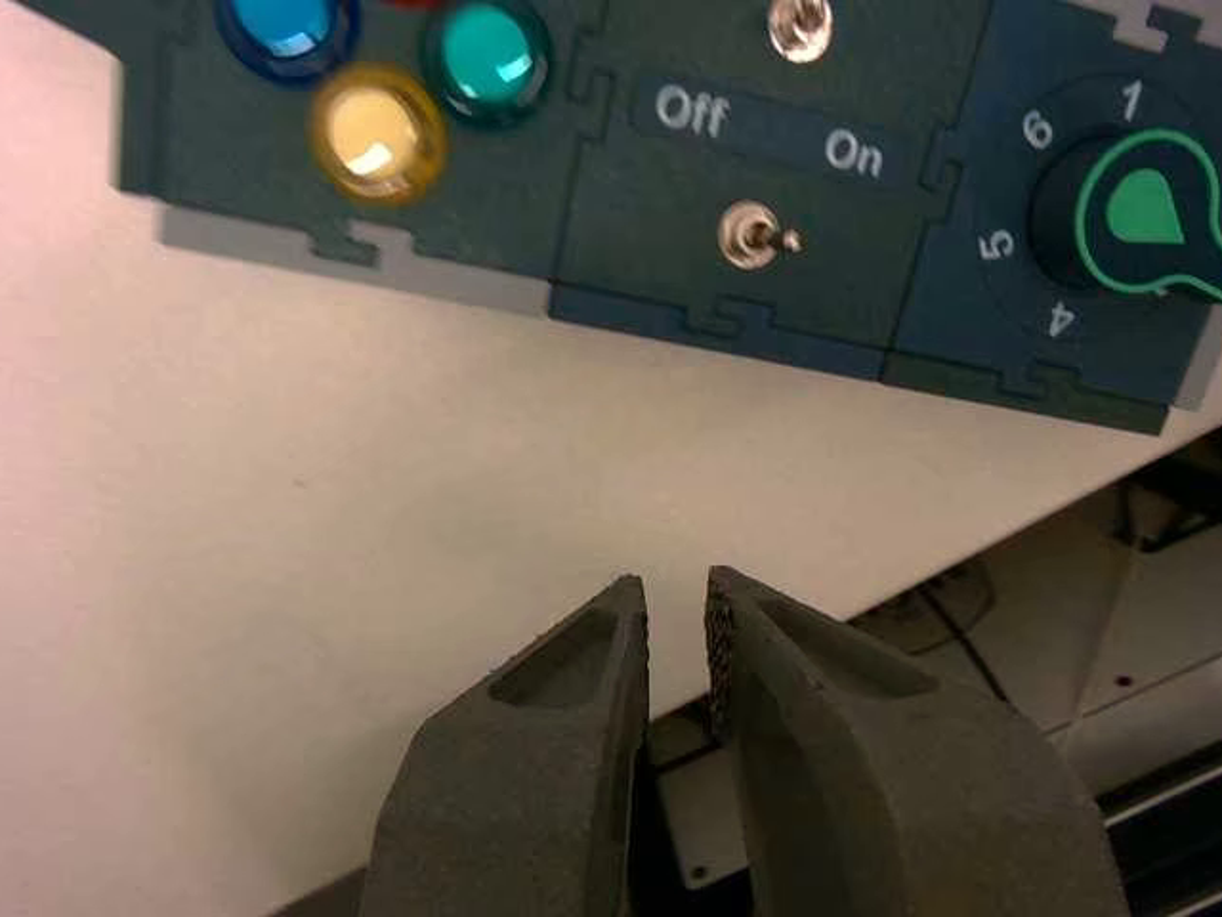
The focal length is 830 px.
To put the green-marked knob on the opposite side of the bottom switch in the camera's view, should it be moved left or right?
Answer: left
Is it true or false that the green-marked knob lies on the side of the bottom switch opposite the left?
Answer: true
